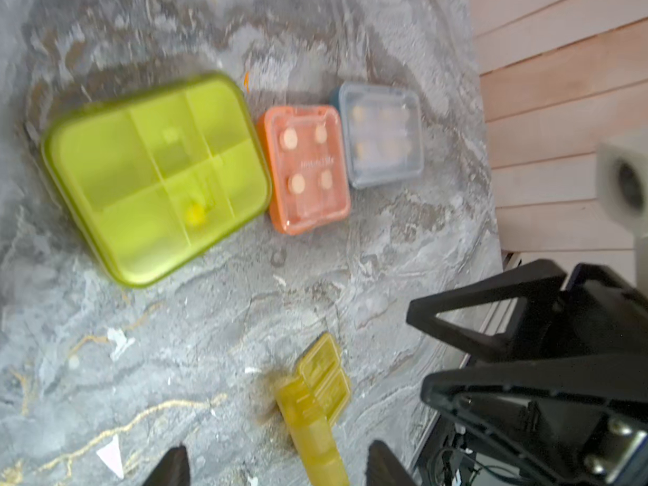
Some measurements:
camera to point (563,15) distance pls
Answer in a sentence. The distance between the lens and point (563,15) is 507 millimetres.
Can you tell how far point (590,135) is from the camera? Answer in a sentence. Looking through the camera, point (590,135) is about 543 millimetres away.
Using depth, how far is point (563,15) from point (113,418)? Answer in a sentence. The straight-line distance between point (563,15) and point (113,418) is 636 millimetres.
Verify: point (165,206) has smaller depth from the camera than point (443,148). Yep
